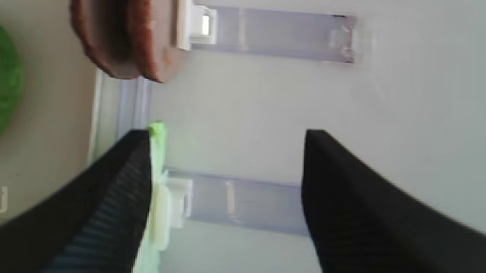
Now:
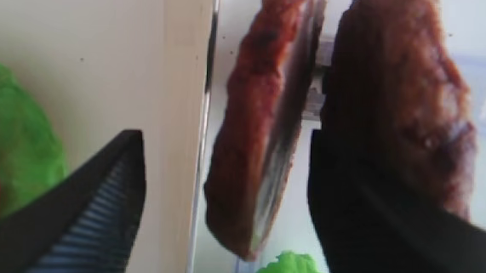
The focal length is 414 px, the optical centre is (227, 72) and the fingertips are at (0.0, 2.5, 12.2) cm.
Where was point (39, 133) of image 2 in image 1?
[8, 53]
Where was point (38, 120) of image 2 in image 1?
[9, 45]
